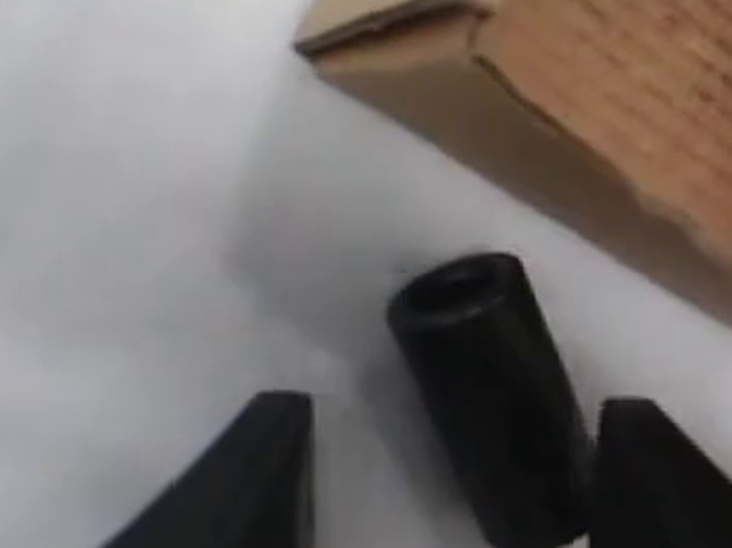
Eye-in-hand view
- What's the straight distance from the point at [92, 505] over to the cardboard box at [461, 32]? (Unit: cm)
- 7 centimeters
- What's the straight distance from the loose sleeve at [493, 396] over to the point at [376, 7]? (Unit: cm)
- 5 centimeters
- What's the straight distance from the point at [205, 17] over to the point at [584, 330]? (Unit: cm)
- 7 centimeters
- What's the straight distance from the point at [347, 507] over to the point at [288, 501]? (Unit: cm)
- 3 centimeters
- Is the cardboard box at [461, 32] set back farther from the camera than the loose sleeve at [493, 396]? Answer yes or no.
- No
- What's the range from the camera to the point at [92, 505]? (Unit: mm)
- 120 millimeters
